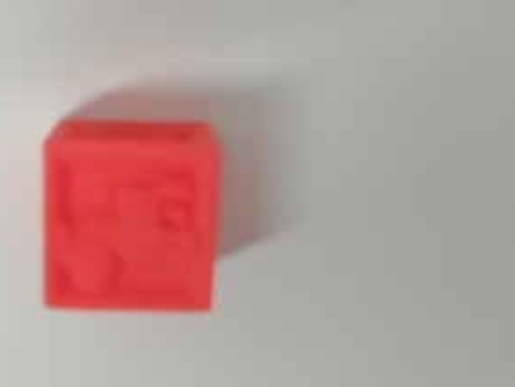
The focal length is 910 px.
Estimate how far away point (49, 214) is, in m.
0.282
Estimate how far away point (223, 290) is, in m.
0.342
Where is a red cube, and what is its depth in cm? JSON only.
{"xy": [132, 188], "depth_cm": 28.2}
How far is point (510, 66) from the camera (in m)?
0.319
